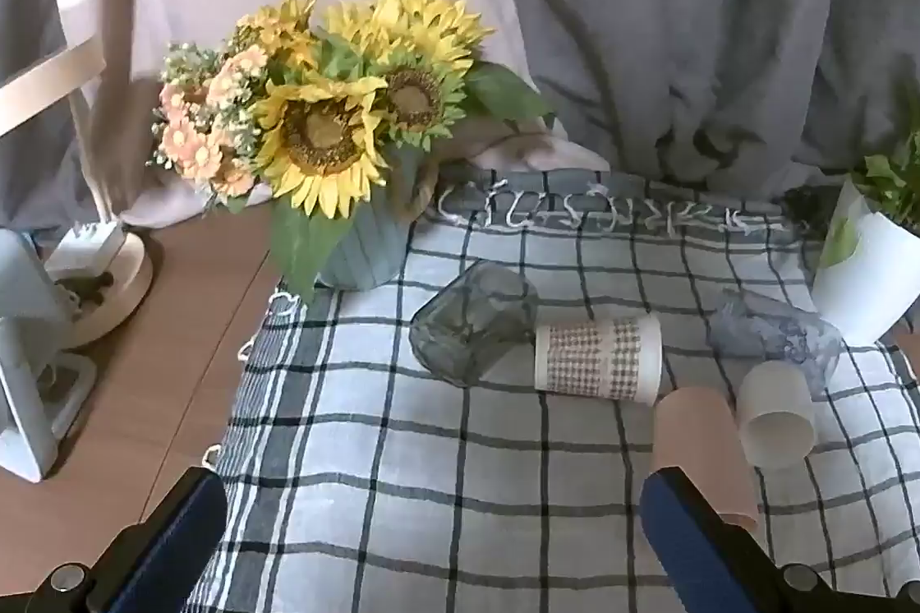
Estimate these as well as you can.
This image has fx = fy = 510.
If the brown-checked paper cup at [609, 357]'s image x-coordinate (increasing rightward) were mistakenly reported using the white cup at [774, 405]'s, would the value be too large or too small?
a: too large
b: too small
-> a
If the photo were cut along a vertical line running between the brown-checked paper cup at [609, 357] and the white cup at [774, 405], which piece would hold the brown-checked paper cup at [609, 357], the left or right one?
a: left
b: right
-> a
